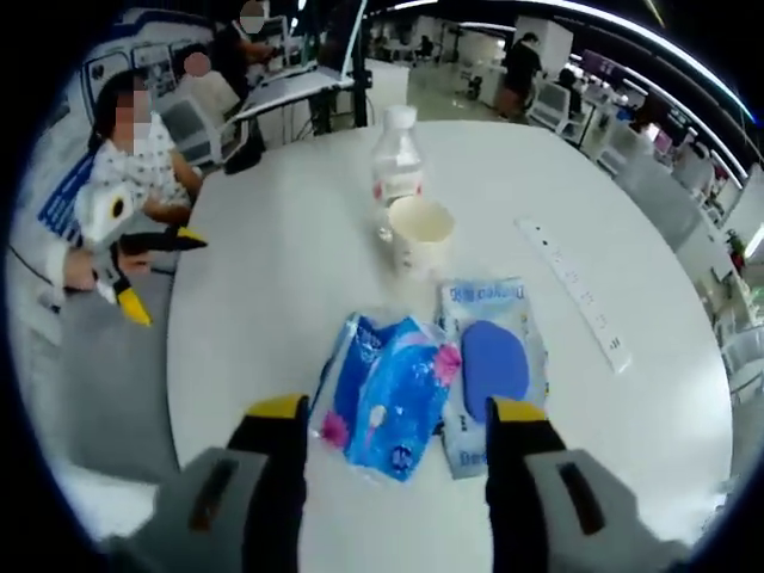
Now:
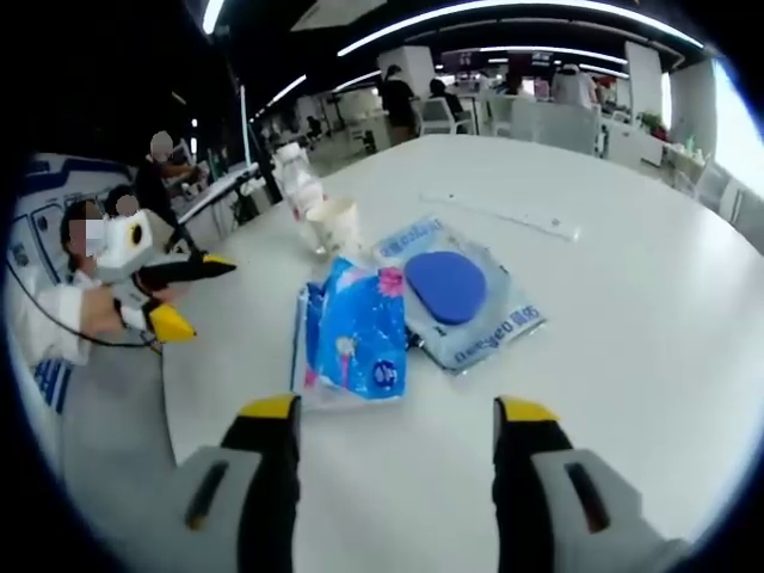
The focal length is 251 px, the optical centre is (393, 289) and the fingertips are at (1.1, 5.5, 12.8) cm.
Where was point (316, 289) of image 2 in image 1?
[369, 327]
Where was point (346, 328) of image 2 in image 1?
[385, 399]
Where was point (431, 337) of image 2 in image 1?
[453, 426]
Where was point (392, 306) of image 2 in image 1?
[437, 396]
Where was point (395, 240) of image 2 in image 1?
[472, 288]
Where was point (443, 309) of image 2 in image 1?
[477, 404]
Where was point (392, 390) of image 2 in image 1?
[402, 475]
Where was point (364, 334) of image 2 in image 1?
[399, 412]
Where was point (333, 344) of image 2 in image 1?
[368, 413]
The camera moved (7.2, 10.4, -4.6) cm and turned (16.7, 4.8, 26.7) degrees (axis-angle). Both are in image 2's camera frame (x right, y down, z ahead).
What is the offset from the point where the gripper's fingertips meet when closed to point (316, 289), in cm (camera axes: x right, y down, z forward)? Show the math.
Match in image 1: (369, 327)
Lens distortion: small
With the camera's turn undone = (369, 327) rotated by (-16.7, -4.8, -26.7) degrees = (385, 419)
Disparity in y = 419 - 289 = 130 px
Pixels from centre = 419 - 289 = 130 px
Depth = (focal length * move down - pixels from centre * move ahead) / disparity = (251 * 10.4 - 130 * (-4.6)) / 130 = (2610.4 - (-598)) / 130 = 3208.4 / 130 = 24.7 cm
Right of the camera ~ -7.8 cm
Down from the camera ~ 0.0 cm
From the fingertips = (right, down, depth) - fingertips = (-7.8, 0.0, 24.7) - (1.1, 5.5, 12.8) = (-8.9, -5.5, 11.9) cm
Would the fingertips close on that exact spot? no
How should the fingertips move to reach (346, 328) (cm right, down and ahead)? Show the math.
Match in image 1: (385, 399)
Lens distortion: small
With the camera's turn undone = (385, 399) rotated by (-16.7, -4.8, -26.7) degrees = (440, 494)
Disparity in y = 494 - 328 = 166 px
Pixels from centre = 494 - 289 = 205 px
Depth = (focal length * move down - pixels from centre * move ahead) / disparity = (251 * 10.4 - 205 * (-4.6)) / 166 = (2610.4 - (-943)) / 166 = 3553.4 / 166 = 21.4 cm
Right of the camera = (x - centre x) * depth / focal length = (346 - 393) * 21.4 / 251 = -4.0 cm
Down from the camera = (y - centre y) * depth / focal length = (328 - 289) * 21.4 / 251 = 3.3 cm
From the fingertips = (right, down, depth) - fingertips = (-4.0, 3.3, 21.4) - (1.1, 5.5, 12.8) = (-5.1, -2.2, 8.6) cm
Would the fingertips close on that exact spot? no
